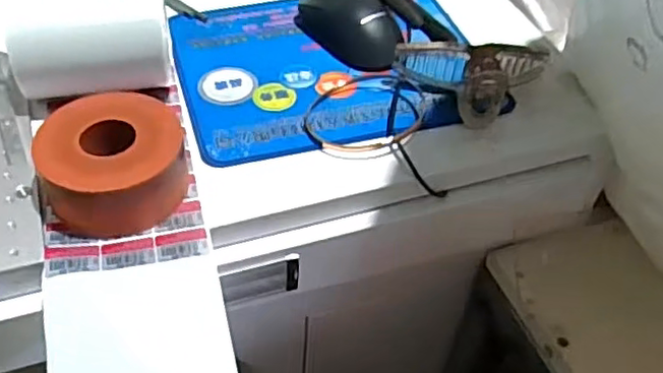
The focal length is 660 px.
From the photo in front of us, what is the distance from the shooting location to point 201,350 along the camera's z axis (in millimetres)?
374

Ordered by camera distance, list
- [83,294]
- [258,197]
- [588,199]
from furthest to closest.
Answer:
[588,199], [258,197], [83,294]

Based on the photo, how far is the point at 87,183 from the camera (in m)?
0.414

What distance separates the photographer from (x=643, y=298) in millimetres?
597

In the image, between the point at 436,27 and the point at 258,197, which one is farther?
the point at 436,27

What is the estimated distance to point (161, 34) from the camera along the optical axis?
498mm

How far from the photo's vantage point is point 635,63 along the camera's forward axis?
403 mm

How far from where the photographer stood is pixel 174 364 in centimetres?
36.7

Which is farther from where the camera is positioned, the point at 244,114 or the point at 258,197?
the point at 244,114

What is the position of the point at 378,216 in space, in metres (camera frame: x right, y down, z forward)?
(0.034, 0.024, 0.500)

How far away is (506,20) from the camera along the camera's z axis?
0.660 m

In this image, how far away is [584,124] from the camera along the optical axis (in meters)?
0.567

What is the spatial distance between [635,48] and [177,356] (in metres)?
0.314

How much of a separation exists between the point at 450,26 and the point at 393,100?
126mm

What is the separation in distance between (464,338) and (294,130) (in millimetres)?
318

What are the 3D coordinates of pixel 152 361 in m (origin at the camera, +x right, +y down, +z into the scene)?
(-0.105, 0.102, 0.369)

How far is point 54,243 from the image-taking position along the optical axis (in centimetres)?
42.6

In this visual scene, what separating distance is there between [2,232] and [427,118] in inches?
12.87

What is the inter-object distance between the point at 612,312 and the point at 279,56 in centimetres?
37.0

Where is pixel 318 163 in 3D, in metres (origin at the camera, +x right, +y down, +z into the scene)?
(-0.011, -0.017, 0.499)

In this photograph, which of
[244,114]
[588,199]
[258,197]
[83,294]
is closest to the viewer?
[83,294]

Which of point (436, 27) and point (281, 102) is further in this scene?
point (436, 27)

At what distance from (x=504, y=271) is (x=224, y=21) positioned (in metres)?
0.343
